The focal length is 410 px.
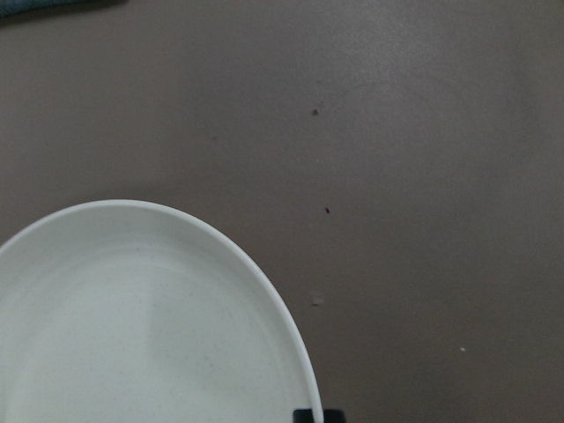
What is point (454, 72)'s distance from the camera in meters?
0.199

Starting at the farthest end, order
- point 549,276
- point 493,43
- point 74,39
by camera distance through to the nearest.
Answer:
1. point 74,39
2. point 493,43
3. point 549,276

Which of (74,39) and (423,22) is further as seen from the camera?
(74,39)

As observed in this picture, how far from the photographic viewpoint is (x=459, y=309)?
18.2cm

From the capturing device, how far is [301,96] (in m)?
0.211

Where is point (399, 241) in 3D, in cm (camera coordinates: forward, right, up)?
(19.1, 5.5, -1.4)

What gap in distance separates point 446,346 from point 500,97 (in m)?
0.119

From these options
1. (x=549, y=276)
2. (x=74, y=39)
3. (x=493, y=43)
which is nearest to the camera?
(x=549, y=276)

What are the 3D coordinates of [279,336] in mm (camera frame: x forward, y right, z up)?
(186, -2, -57)

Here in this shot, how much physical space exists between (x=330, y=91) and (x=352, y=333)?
0.393ft

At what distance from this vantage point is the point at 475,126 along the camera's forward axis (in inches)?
7.61

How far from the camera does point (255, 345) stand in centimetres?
18.7

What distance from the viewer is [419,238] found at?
190mm

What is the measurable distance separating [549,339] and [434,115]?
4.39 inches

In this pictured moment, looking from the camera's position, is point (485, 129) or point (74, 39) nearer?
point (485, 129)

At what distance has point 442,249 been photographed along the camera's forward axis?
0.615ft

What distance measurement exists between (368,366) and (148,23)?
0.219 metres

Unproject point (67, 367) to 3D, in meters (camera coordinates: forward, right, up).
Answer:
(0.206, -0.109, -0.079)

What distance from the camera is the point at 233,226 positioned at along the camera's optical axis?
0.206m

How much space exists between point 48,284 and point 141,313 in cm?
5.2

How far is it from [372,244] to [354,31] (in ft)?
0.363

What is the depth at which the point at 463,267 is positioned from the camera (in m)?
0.185

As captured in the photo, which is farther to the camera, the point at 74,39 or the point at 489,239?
the point at 74,39
